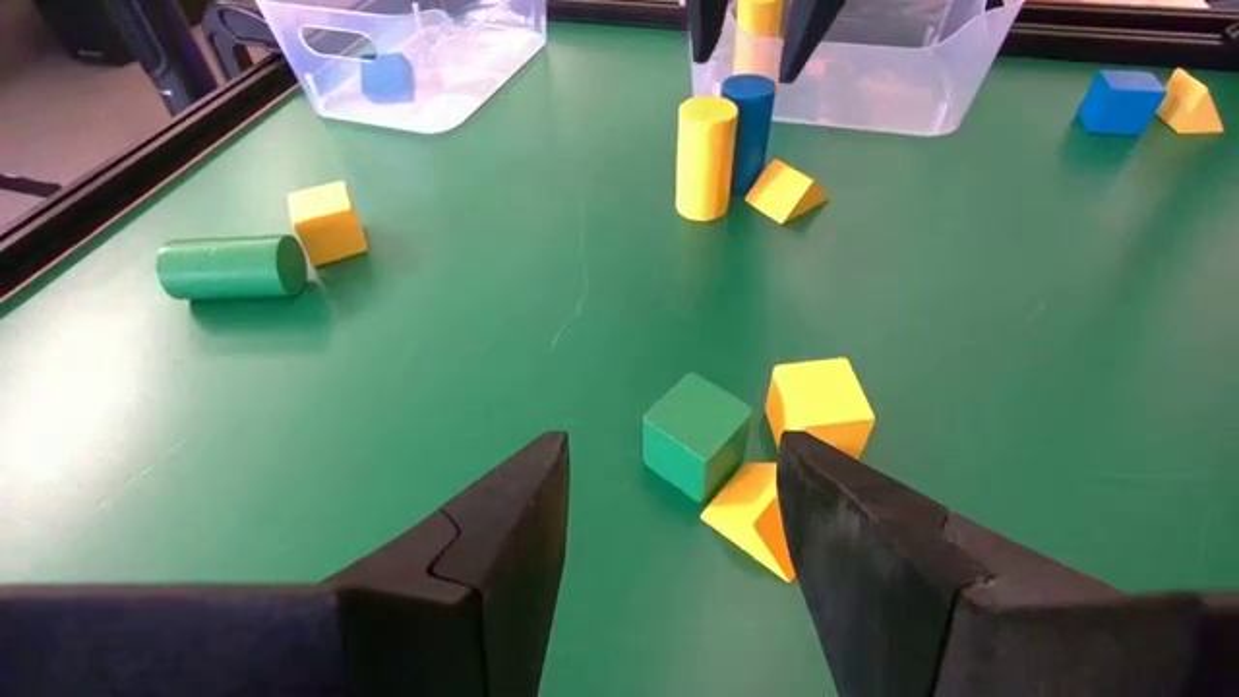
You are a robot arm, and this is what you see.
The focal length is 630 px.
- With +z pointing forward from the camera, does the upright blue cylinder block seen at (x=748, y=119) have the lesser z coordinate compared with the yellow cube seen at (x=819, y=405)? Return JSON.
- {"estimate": "no"}
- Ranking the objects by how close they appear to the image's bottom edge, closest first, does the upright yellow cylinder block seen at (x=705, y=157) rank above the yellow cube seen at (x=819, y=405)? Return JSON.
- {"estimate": "no"}
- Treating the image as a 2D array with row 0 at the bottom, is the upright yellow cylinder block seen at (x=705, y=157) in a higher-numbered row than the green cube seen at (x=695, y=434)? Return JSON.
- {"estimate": "yes"}
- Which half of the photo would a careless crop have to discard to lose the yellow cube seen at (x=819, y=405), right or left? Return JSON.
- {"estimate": "right"}
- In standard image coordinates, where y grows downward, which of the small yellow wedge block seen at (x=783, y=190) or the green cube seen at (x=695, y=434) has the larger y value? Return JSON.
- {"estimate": "the green cube"}
